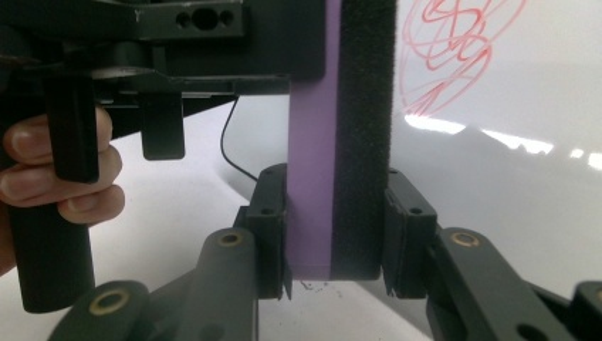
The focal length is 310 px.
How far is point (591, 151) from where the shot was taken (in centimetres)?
13.5

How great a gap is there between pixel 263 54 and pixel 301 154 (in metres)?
0.03

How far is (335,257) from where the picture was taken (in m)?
0.09

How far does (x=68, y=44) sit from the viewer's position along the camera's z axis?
0.07 meters

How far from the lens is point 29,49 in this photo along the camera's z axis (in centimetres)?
7.2

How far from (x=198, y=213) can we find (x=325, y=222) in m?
0.22

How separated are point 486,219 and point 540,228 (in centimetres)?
2.2

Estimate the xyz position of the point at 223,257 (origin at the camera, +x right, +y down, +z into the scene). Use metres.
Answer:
(-0.016, 0.018, 0.064)

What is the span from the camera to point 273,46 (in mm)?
65

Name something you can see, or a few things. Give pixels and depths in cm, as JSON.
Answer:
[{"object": "eraser", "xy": [313, 142], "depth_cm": 8.3}]

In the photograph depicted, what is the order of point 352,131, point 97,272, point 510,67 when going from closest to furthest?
point 352,131, point 510,67, point 97,272

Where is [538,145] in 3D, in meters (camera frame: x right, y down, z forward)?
(0.115, -0.012, 0.147)

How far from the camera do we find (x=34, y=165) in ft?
0.41

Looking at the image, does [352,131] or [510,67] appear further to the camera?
[510,67]

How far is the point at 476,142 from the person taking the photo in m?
0.17

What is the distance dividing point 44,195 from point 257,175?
15.8 centimetres

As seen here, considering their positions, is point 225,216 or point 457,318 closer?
point 457,318

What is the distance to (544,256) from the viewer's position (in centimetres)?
13.6
